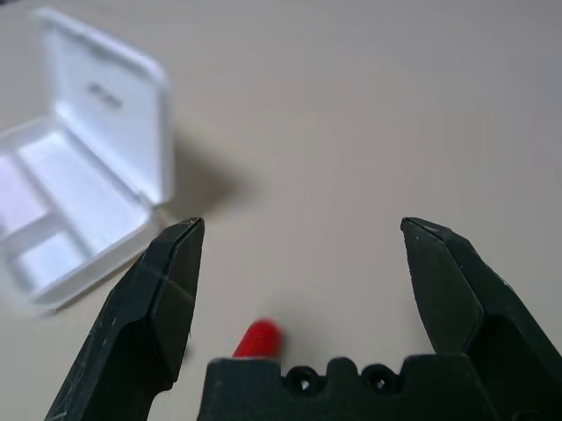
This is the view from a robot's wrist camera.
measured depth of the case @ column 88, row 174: 25.5 centimeters
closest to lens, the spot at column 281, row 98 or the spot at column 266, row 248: The spot at column 266, row 248
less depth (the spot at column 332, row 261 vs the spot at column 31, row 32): The spot at column 332, row 261
